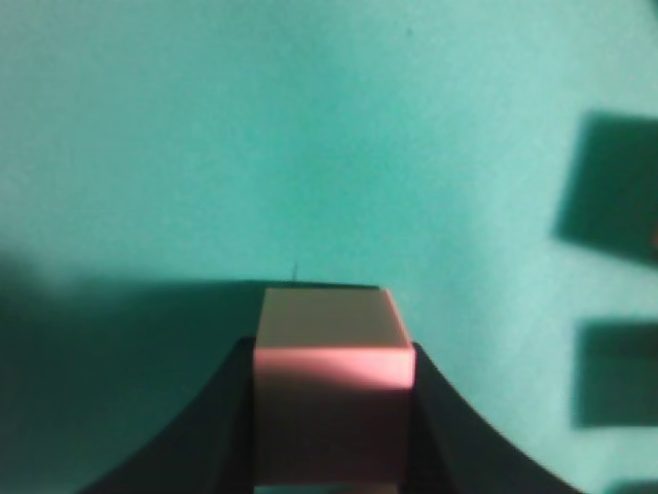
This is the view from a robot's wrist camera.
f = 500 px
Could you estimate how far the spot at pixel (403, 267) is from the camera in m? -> About 0.125 m.
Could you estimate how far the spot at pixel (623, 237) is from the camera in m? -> About 0.123 m.
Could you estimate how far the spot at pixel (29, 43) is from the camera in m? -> About 0.115 m.
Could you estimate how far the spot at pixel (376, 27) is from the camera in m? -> About 0.116 m.
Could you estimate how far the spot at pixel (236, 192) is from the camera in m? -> About 0.121 m.
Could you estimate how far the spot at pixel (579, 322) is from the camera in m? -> About 0.127 m.
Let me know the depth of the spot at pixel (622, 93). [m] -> About 0.117 m.
